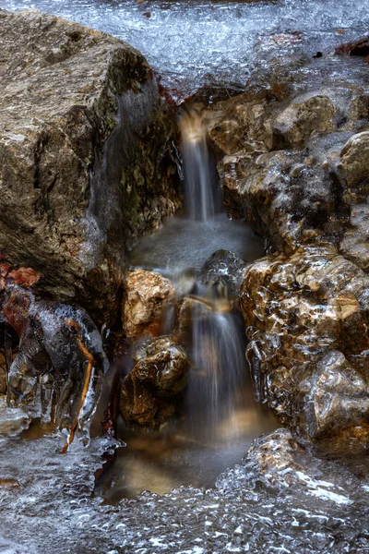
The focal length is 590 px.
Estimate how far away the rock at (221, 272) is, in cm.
329.1
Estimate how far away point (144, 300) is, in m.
3.31
